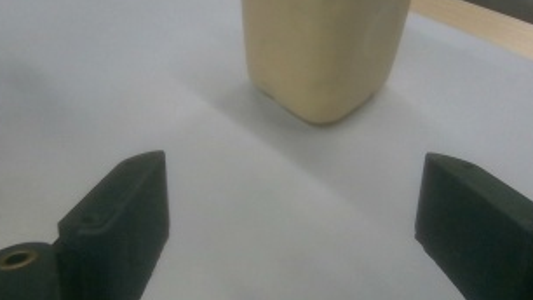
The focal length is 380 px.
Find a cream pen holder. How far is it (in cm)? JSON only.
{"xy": [324, 2], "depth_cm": 18.5}
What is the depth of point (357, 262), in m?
0.20
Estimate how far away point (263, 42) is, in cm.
23.7
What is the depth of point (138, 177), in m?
0.08
